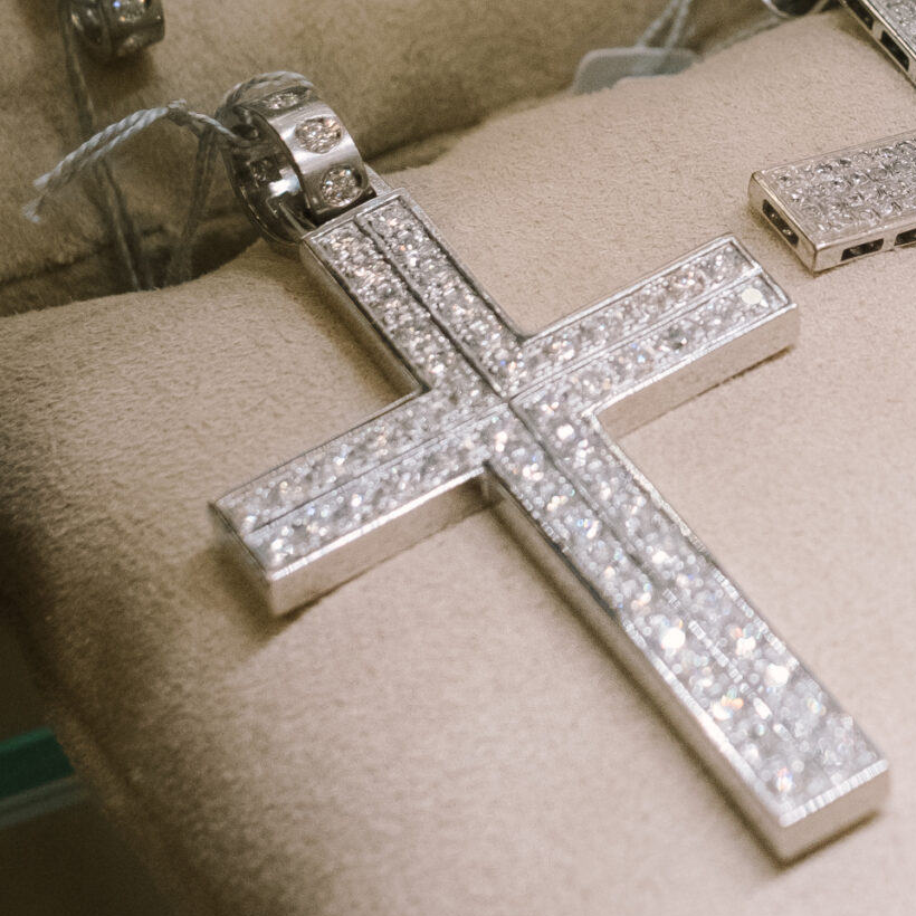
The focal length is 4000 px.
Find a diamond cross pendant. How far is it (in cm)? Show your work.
Position in the image: (538, 464)
Opposite edges: (223, 110), (870, 807)
Apparent size = sqrt((870 - 223)^2 + (807 - 110)^2) = 951 px
True size: about 6.7 cm
Depth = focal length * true size / apparent size = 4000 * 6.7 / 951 = 28.2 cm
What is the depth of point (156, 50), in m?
0.311
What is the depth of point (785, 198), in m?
0.295
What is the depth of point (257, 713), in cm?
27.7
